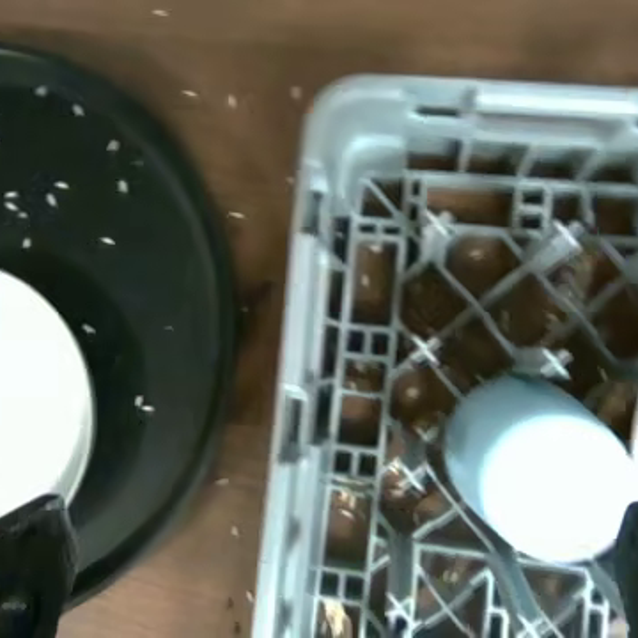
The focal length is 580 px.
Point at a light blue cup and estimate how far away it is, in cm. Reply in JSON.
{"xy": [537, 470], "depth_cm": 21.8}
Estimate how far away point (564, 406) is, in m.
0.23
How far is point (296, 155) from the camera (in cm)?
35.3
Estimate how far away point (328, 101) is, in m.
0.25
